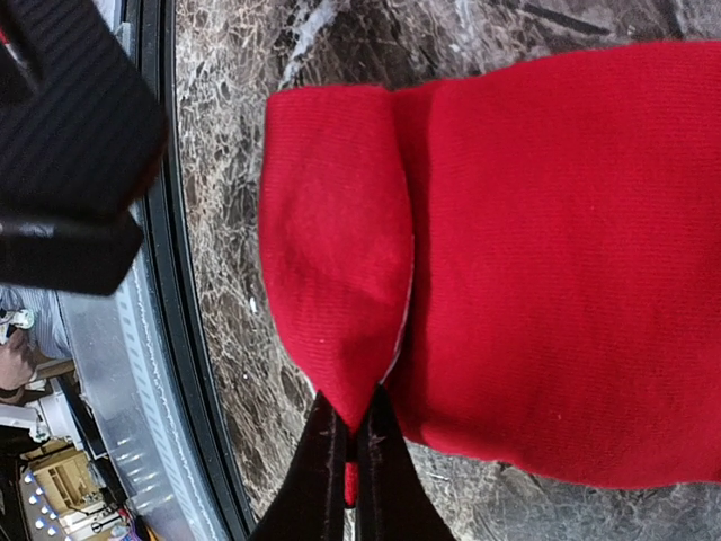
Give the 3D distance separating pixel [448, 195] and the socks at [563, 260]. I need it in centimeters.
2.3 cm
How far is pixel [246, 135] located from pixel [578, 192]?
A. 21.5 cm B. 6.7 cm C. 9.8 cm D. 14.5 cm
C
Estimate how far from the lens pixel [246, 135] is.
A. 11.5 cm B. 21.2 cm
A
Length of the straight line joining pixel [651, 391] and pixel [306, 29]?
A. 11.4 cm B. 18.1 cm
A
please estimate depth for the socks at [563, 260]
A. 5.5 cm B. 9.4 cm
A
